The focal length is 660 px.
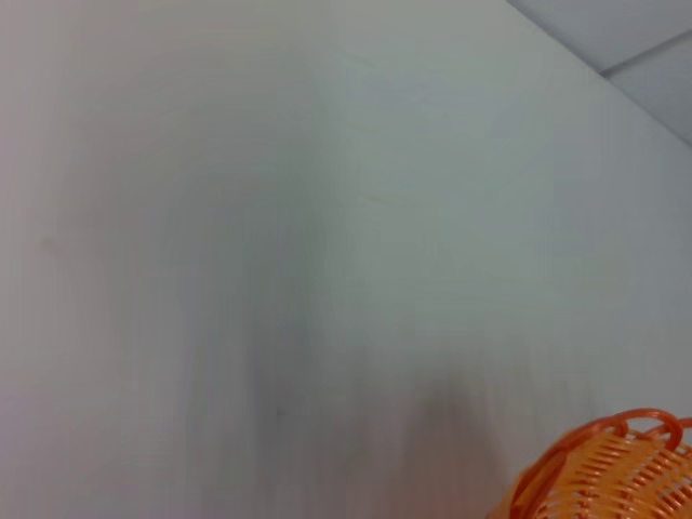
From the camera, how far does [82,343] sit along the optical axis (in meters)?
0.165

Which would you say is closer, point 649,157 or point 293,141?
point 293,141

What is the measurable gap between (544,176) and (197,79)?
228 mm

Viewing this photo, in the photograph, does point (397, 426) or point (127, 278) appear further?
point (397, 426)

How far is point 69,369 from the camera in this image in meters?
0.161

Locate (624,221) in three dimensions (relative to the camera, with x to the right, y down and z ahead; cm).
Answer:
(18.9, -2.7, 43.9)

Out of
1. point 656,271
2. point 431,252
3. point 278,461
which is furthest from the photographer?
point 656,271

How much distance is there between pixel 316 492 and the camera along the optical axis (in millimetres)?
201

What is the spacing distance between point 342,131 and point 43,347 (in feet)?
0.472

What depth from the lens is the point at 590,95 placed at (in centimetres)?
46.2

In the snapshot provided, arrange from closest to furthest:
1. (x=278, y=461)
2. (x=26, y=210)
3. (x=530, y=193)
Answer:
1. (x=26, y=210)
2. (x=278, y=461)
3. (x=530, y=193)

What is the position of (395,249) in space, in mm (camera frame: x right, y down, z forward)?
(23, -5, 262)

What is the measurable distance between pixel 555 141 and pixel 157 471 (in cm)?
31.6

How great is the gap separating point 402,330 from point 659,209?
1.079 ft

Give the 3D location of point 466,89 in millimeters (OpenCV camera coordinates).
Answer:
(66, -89, 341)

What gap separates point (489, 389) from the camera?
27.9 centimetres

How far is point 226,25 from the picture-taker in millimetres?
233

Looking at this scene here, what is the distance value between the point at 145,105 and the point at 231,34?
0.171 ft

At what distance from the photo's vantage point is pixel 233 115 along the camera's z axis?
0.223 meters

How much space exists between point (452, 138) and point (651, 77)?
0.899 feet

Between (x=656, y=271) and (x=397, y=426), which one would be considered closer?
(x=397, y=426)

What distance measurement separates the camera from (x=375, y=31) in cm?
29.7

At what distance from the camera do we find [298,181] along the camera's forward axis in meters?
0.236
